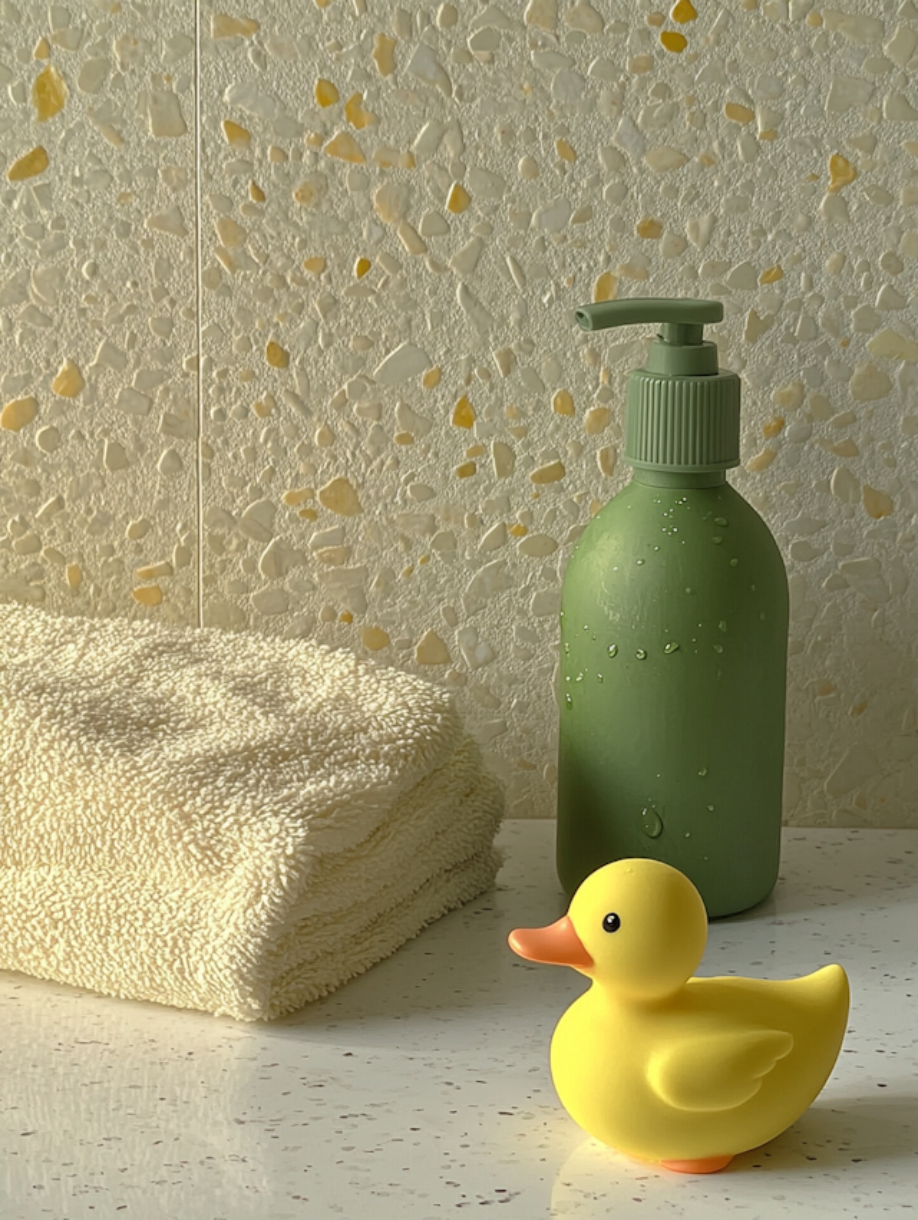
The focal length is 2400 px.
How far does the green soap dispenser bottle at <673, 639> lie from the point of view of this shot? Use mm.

776 millimetres

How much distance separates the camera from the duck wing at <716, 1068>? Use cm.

63.3 centimetres

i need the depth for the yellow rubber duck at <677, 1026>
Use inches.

25.4 inches

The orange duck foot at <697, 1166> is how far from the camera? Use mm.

650 millimetres

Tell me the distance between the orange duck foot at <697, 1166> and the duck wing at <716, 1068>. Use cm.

3.4 centimetres

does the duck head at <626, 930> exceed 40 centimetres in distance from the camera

yep

